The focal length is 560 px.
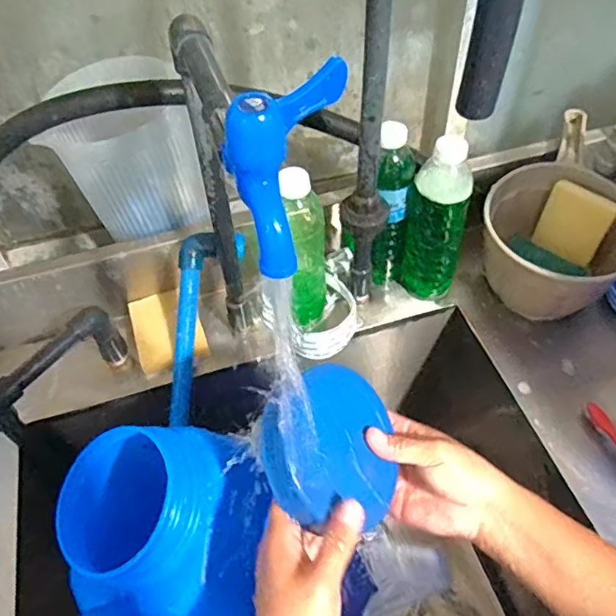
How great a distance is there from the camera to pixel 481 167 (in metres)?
0.700

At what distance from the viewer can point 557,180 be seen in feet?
2.196

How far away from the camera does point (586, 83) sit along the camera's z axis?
30.07 inches

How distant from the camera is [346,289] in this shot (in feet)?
2.250

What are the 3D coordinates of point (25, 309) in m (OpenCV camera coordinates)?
(-0.328, 0.002, 0.656)

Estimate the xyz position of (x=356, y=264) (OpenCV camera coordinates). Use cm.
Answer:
(5.7, -5.1, 65.4)

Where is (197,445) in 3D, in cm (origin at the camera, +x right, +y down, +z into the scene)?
(-9.2, 11.4, 46.8)

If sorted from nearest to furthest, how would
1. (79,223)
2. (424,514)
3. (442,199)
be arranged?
(424,514)
(442,199)
(79,223)

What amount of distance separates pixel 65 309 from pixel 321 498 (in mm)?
432

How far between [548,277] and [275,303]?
30.3cm

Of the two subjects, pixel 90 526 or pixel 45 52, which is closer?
pixel 90 526

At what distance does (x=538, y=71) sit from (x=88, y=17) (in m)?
0.565

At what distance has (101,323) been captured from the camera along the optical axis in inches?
24.12

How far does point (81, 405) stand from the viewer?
623 mm

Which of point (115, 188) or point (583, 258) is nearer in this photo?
point (115, 188)

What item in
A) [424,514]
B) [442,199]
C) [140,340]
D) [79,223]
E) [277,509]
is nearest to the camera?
[277,509]

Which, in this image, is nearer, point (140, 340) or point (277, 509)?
point (277, 509)

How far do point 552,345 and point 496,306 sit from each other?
78mm

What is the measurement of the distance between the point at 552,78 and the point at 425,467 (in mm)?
602

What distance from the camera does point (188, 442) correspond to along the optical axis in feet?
1.526

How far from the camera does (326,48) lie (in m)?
0.674

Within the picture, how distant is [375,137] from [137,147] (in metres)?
0.234

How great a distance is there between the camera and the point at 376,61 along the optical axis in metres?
0.458
